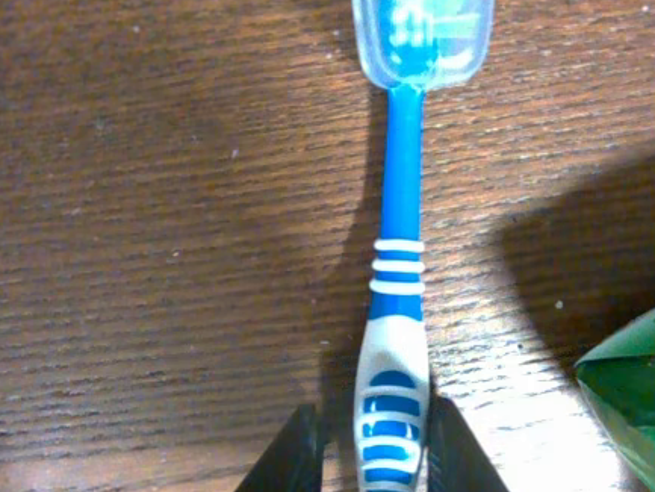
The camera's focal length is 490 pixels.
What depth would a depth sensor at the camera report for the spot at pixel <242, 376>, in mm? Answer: 96
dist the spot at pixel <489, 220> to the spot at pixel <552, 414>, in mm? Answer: 43
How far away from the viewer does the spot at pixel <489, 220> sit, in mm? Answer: 91
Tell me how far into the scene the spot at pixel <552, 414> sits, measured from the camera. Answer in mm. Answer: 98
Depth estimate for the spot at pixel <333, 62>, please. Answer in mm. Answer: 86
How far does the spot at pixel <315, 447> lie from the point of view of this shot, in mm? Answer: 82
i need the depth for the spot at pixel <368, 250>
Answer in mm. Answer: 92
